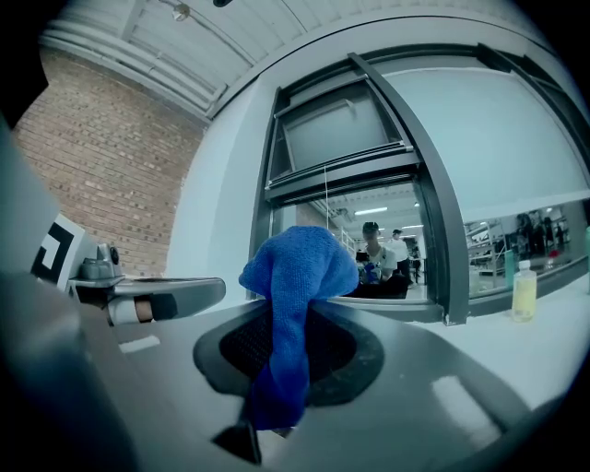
Depth-wise, the spot at pixel [293, 275] or the spot at pixel [276, 169]: which comes first?
A) the spot at pixel [276, 169]
B) the spot at pixel [293, 275]
B) the spot at pixel [293, 275]

Which is the more distant of the spot at pixel [315, 112] and the spot at pixel [370, 136]?
A) the spot at pixel [370, 136]
B) the spot at pixel [315, 112]
B) the spot at pixel [315, 112]

What's the length of the vector from the spot at pixel [293, 275] to the spot at pixel [276, 169]?
A) 81.9 in
B) 38.6 in
B) 38.6 in

Where along the depth axis is the spot at pixel [408, 135], counting from the camera?
A) 18.3 in
B) 33.2 in
A) 18.3 in

Along the viewing direction, how far away is the spot at pixel [325, 191]?
A) 30.5 in
B) 16.8 in
A) 30.5 in

